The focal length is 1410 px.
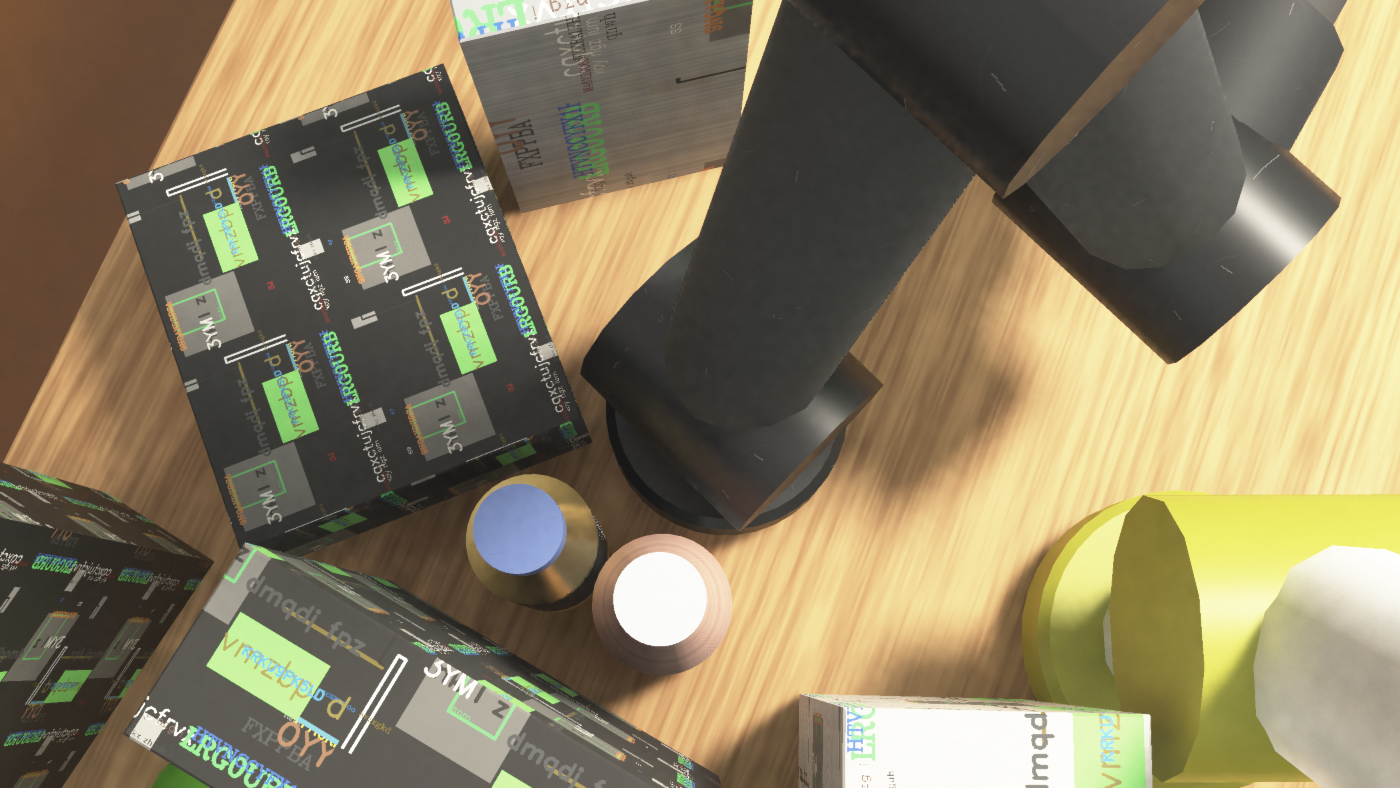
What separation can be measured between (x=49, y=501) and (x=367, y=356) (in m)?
0.125

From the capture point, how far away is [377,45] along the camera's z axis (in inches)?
25.14

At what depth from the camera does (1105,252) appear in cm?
43.5

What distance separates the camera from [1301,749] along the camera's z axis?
0.384m

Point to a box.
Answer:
(350, 316)

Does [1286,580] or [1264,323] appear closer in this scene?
[1286,580]

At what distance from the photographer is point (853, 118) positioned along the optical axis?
29.0cm

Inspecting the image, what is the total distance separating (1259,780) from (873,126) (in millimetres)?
274

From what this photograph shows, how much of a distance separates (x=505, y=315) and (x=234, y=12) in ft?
0.708

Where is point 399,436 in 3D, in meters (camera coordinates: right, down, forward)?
(-0.116, 0.016, 0.543)

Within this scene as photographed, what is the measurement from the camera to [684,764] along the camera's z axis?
20.97 inches

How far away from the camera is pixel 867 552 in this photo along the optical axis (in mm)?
599

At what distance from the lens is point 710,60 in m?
0.513

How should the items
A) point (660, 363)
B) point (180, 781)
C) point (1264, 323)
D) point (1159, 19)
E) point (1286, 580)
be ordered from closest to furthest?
point (1159, 19) → point (1286, 580) → point (660, 363) → point (180, 781) → point (1264, 323)

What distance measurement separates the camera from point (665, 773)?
44.8cm

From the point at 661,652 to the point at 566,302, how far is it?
7.76 inches

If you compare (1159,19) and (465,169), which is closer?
(1159,19)

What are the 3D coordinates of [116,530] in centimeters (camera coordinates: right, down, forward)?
(-21.3, 5.0, 51.5)
